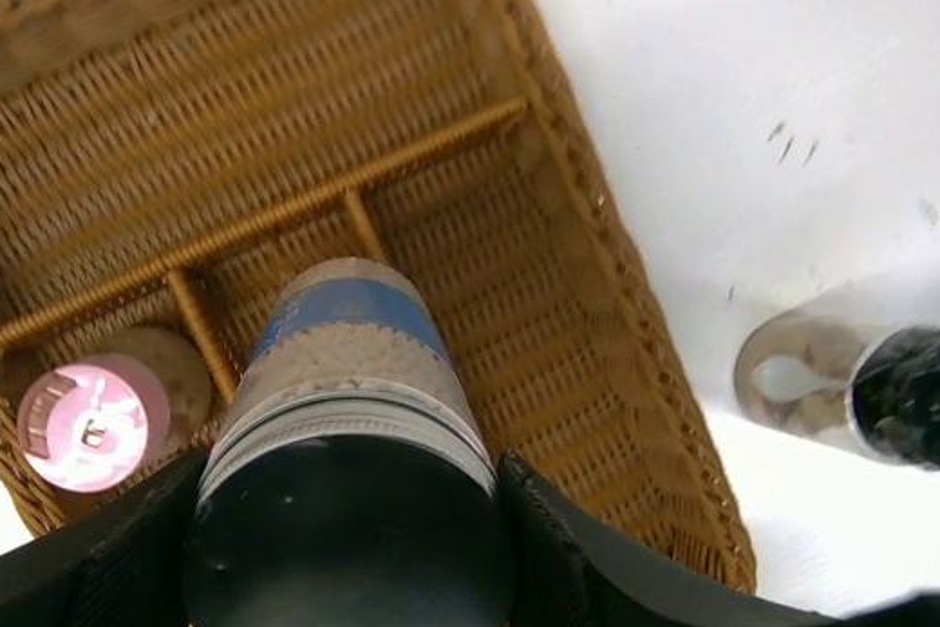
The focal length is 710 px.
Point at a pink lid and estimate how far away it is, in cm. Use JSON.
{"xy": [96, 416], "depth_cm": 25.4}
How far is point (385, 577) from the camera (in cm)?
11.7
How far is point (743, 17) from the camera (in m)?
0.364
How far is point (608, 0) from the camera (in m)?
0.359
